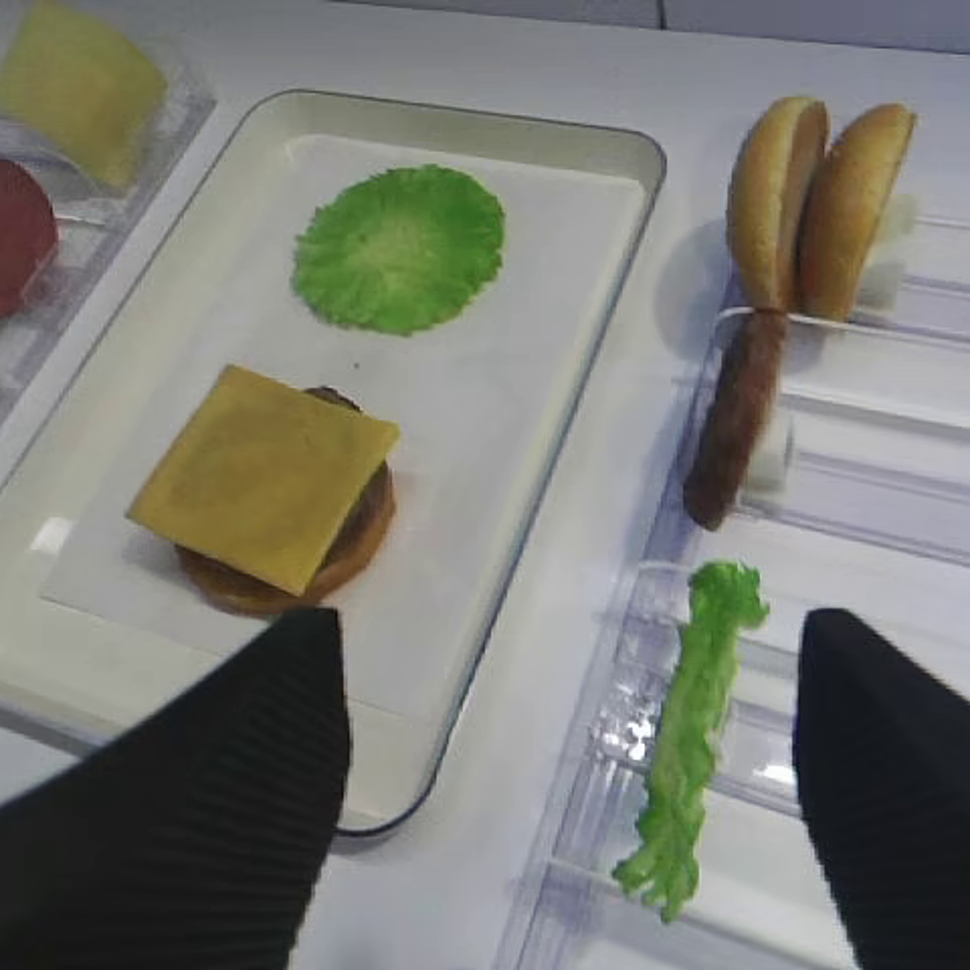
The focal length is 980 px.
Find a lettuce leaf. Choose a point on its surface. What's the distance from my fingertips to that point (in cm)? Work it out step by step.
Where the fingertips would meet: pixel (575, 656), depth ≈ 12.2 cm
Lettuce leaf: pixel (661, 869), depth ≈ 30.6 cm
Forward = object depth - fingertip depth = 30.6 - 12.2 = 18.4 cm
Right of the fingertips ≈ 2.6 cm
Down from the fingertips ≈ 10.3 cm
Total distance = √(forward² + right² + down²) = √(18.4² + 2.6² + 10.3²) = 21.2 cm
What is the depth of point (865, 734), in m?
0.096
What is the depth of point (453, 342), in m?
0.496
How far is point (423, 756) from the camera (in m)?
0.396
